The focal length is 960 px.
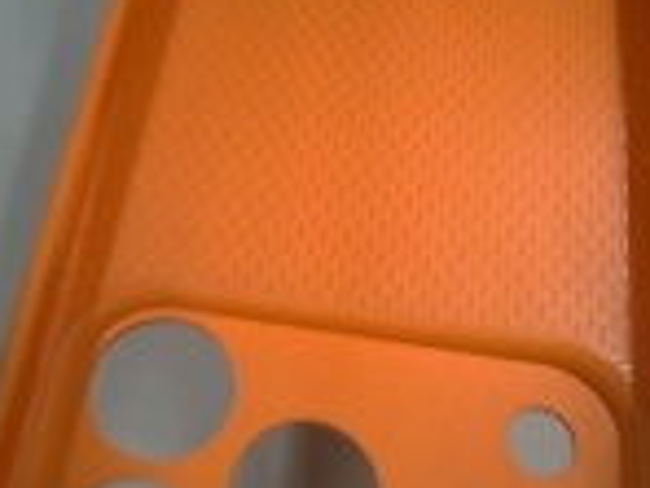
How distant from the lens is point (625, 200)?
119mm

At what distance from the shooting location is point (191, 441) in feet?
0.586

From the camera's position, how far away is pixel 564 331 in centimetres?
11.1

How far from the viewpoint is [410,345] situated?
0.111 m

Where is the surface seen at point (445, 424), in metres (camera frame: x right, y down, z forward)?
(0.013, 0.020, 0.107)

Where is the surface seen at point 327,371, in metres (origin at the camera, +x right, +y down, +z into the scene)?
(0.000, 0.014, 0.109)

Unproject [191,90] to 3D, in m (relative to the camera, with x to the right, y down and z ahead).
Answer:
(-0.018, -0.020, 0.125)

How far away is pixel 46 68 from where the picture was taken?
20.5 centimetres

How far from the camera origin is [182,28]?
129mm

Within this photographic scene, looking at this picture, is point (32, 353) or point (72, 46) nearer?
point (32, 353)

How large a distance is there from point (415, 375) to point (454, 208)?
2.2 cm

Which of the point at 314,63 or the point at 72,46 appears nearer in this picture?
the point at 314,63

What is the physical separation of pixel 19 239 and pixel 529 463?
4.80 inches

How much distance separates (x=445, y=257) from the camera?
116 millimetres

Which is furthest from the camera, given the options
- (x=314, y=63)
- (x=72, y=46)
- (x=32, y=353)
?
(x=72, y=46)

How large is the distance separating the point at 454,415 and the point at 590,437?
1.5cm

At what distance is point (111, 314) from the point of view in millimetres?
111

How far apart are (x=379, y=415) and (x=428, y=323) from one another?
12mm

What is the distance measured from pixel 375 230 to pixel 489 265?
0.014 metres

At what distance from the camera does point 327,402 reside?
108mm

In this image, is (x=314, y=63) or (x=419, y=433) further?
(x=314, y=63)

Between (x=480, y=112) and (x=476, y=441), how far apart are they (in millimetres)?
43

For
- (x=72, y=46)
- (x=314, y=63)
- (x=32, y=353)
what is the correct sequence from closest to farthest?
(x=32, y=353) → (x=314, y=63) → (x=72, y=46)
